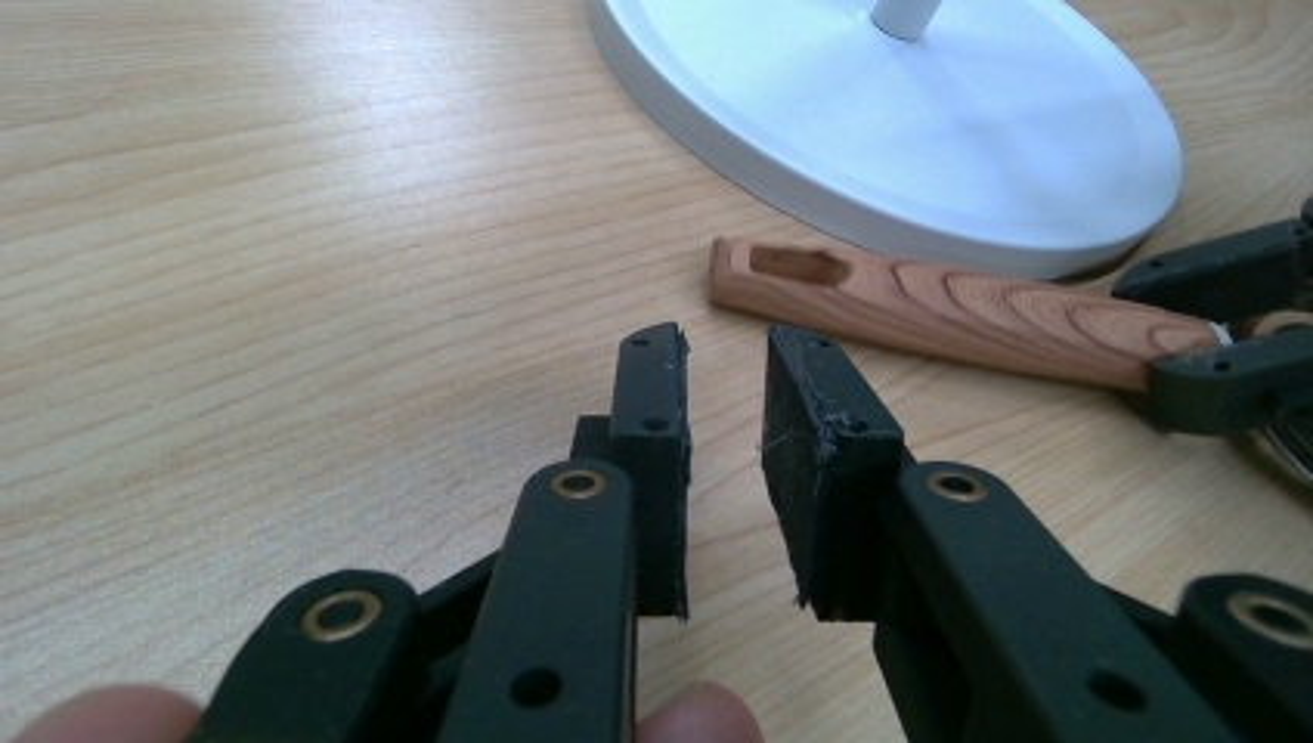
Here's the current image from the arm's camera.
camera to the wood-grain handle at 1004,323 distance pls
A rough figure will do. 6 in
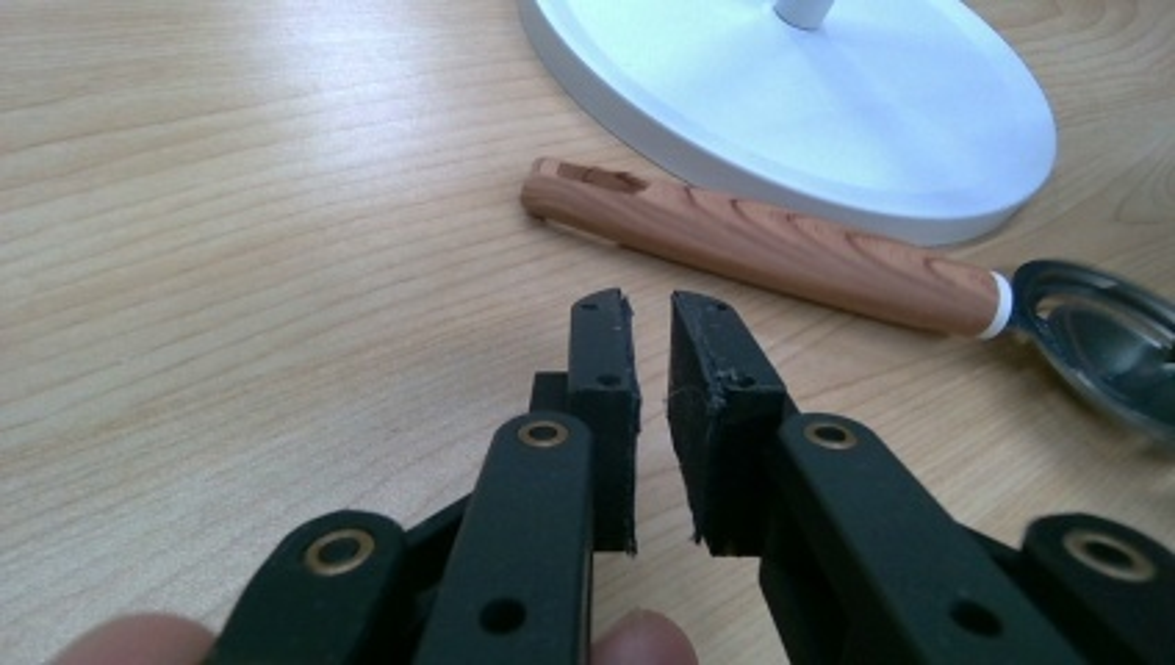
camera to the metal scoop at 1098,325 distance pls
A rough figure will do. 6 in
